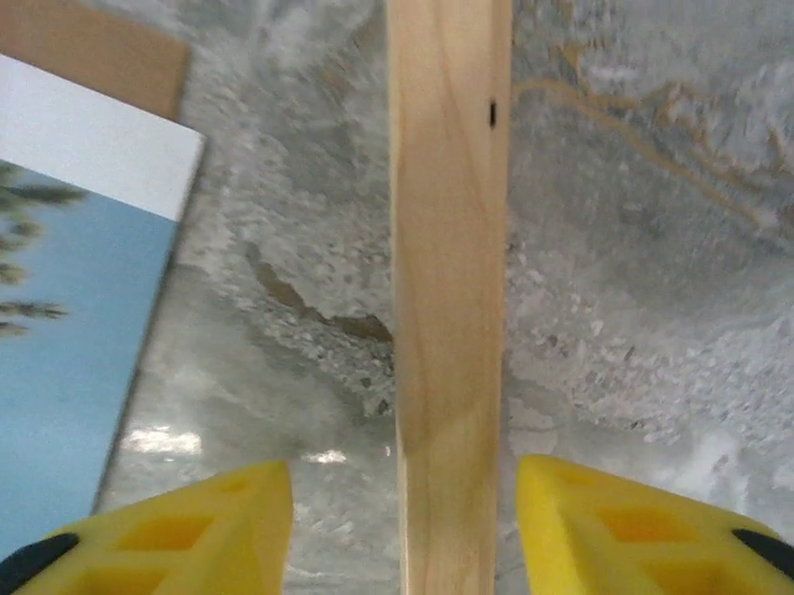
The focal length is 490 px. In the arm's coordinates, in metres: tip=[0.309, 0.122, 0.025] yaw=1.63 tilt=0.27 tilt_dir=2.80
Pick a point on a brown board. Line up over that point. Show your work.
Brown board: at (108, 55)
Where the gripper would land: (402, 473)
Gap right in the picture ≈ -0.048 m
Gap up in the picture ≈ 0.079 m
Picture right, in the arm's axes = (cos(yaw), sin(yaw)) = (cos(1.63), sin(1.63)) = (-0.059, 0.998)
Picture up, in the arm's axes = (-sin(yaw), cos(yaw)) = (-0.998, -0.059)
Move = gap right · picture right + gap up · picture up = -0.048 · (-0.059, 0.998) + 0.079 · (-0.998, -0.059) = (-0.076, -0.053) m
New position = tip + move = (0.309, 0.122) + (-0.076, -0.053) = (0.233, 0.069) m
Distance to move = √((-0.076)² + (-0.053)²) = 0.093 m
Lined up to begin with (within 0.02 m)? 0.093 ≥ 0.02, so no
